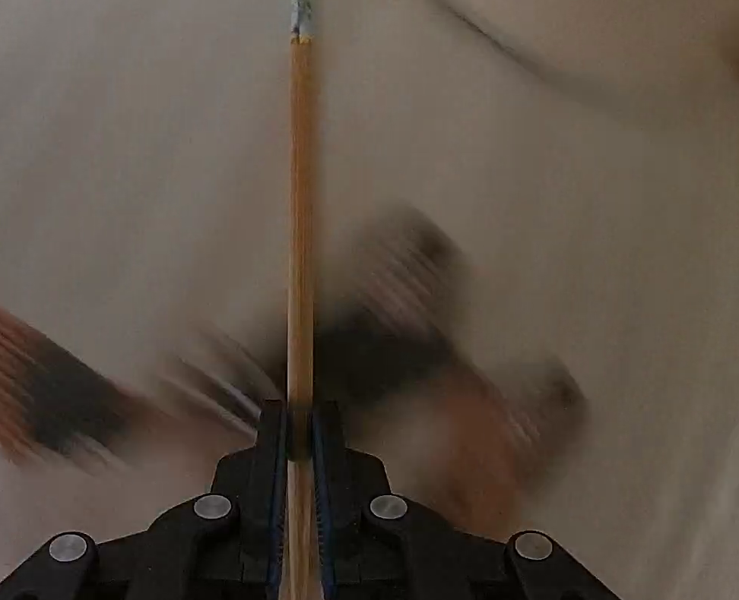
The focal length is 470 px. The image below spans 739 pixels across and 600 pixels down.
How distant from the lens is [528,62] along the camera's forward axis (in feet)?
0.455

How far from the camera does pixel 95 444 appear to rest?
10.1 cm

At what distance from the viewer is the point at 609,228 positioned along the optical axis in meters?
0.140

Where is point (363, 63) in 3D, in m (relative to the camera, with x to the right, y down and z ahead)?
(0.000, -0.069, 0.125)

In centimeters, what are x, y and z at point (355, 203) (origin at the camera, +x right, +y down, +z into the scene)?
(-0.3, -2.5, 12.1)

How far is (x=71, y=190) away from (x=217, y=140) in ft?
0.137

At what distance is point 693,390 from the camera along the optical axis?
147mm

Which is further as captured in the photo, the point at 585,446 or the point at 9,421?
the point at 585,446

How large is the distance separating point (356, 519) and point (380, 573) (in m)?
0.011

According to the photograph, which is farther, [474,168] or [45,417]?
[474,168]

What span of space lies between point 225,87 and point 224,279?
54 mm

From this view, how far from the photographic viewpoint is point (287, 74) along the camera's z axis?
11.9 cm

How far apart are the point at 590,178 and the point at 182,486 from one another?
6.00 inches

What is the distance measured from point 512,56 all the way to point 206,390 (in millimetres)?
139

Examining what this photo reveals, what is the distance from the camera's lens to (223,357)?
0.111 m

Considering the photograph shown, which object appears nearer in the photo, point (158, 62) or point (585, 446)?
point (158, 62)

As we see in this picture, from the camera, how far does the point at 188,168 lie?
11.2 cm

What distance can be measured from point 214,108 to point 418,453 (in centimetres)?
10.7

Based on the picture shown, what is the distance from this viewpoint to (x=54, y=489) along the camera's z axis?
97 mm

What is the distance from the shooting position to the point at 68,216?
0.339 feet

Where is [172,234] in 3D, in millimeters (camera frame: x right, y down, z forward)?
(-49, -17, 110)
